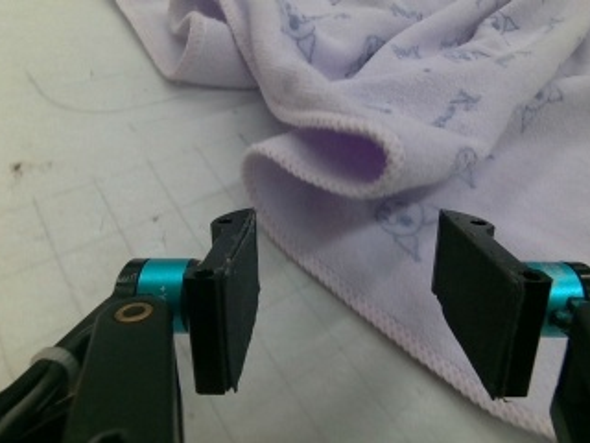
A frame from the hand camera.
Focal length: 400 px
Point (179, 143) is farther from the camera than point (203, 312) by 9 cm.
